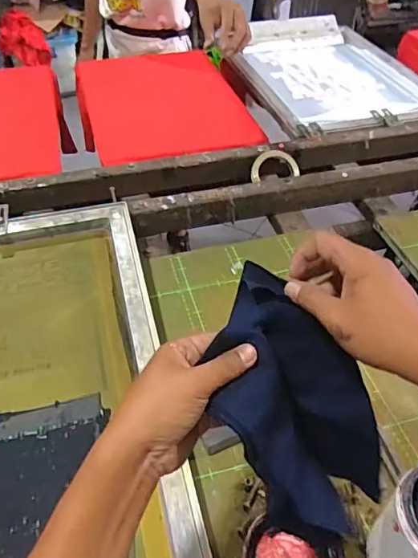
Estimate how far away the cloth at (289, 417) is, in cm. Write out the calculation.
Edges: (242, 269), (376, 503)
Actual span: about 22.5 cm
Span in the image = sqrt((376 - 242)^2 + (503 - 269)^2) = 270 px
Focal length: about 490 px
Depth = focal length * actual span / span in the image = 490 * 22.5 / 270 = 40.8 cm
